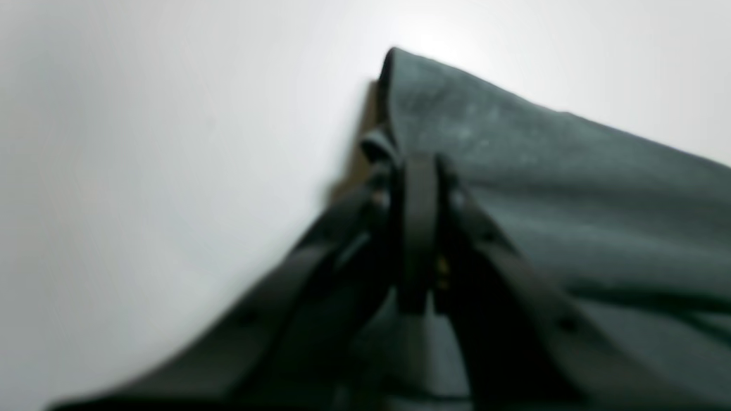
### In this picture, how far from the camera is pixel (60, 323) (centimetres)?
About 11.1 cm

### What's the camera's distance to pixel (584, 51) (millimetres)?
About 148 mm

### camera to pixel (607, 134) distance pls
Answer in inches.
About 5.5 in

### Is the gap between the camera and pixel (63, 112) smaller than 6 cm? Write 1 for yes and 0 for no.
0

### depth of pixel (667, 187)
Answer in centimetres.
About 14.2 cm

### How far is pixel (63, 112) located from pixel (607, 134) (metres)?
About 0.181 m

